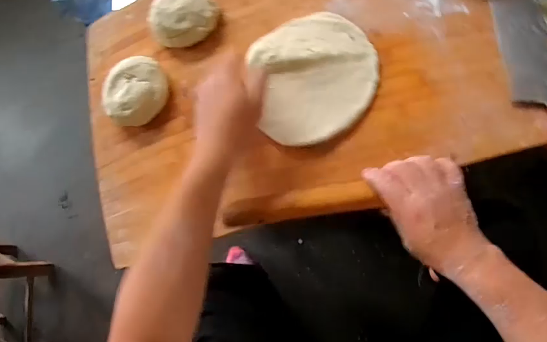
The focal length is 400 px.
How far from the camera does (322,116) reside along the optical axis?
0.47 m

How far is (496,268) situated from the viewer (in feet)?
1.02

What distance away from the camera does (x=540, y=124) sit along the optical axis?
0.41 meters

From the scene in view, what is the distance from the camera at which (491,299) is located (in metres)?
0.31

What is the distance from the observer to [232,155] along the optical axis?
387 mm

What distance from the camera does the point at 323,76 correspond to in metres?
0.47

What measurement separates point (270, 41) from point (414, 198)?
10.62 inches

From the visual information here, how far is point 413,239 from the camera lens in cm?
35.1

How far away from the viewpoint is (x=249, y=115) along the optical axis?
396mm

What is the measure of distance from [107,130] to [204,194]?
26.7 centimetres

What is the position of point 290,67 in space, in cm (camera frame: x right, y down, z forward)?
(1.8, -12.8, 47.5)

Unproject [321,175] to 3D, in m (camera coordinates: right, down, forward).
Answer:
(0.057, 0.006, 0.470)

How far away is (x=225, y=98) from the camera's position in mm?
393

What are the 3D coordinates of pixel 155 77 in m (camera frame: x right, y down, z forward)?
(-0.162, -0.131, 0.515)
